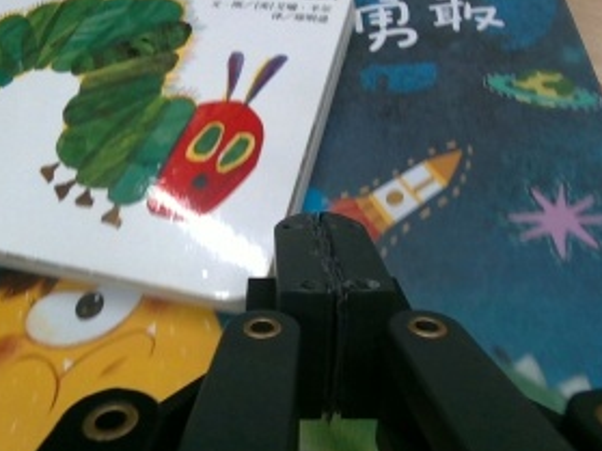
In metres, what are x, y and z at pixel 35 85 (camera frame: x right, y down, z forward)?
(-0.093, -0.049, 0.158)

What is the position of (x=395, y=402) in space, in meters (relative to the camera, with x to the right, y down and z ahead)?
(0.014, 0.026, 0.070)

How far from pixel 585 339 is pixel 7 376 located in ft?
0.466

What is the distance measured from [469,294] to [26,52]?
6.76 inches

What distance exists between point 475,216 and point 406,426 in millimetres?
73

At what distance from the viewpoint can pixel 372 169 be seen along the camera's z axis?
138mm

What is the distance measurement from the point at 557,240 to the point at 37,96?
16.4 cm

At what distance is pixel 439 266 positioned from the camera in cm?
11.9

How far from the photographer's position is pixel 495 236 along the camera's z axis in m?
0.121

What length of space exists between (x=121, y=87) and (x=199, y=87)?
0.085 ft

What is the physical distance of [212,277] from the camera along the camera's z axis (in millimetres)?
105

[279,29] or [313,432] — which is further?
[279,29]

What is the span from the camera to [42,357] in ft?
0.401

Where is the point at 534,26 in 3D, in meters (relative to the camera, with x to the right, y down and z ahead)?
(0.077, -0.065, 0.157)

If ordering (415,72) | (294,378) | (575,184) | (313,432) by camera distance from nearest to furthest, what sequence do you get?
(294,378) → (313,432) → (575,184) → (415,72)

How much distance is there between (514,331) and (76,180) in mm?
116

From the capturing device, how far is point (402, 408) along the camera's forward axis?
0.068 m

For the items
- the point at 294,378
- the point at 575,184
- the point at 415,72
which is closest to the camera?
the point at 294,378

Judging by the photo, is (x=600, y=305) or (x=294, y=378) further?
(x=600, y=305)

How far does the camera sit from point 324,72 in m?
0.144

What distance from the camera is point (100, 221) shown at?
0.412ft

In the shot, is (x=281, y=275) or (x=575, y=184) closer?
(x=281, y=275)

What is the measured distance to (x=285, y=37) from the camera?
154mm
